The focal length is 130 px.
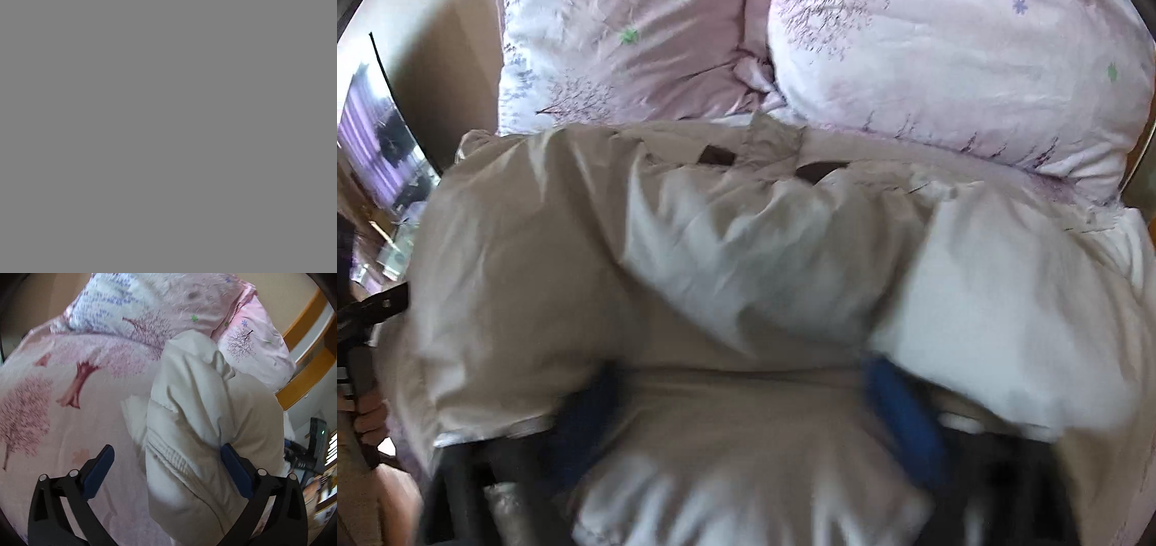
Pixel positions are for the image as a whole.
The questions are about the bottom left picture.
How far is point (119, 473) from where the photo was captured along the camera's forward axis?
0.407 ft

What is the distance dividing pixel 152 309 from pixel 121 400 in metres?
0.217

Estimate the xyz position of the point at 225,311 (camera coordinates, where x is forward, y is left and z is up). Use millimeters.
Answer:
(292, -181, 312)

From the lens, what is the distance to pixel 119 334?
9.78 inches

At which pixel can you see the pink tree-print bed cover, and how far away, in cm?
(63,382), 14.2 cm

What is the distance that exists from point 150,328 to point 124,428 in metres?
0.228

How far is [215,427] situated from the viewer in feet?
0.340

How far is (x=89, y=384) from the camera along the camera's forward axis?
0.164 meters

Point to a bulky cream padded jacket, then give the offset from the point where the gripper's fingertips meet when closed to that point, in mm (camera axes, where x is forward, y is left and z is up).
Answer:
(195,415), offset (-27, -23, 30)

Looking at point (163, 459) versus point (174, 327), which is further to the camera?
point (174, 327)

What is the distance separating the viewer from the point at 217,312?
0.924 feet

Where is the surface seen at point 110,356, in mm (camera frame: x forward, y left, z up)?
(214, 110, 102)

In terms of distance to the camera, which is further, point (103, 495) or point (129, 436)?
point (129, 436)

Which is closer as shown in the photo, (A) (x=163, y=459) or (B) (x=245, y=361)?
(A) (x=163, y=459)

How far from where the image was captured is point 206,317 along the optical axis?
0.917 ft

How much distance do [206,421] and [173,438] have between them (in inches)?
1.18

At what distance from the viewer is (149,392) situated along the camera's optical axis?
0.687 ft

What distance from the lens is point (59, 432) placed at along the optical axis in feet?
0.361

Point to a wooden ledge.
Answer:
(310,371)

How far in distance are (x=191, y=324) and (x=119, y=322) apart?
17.3cm
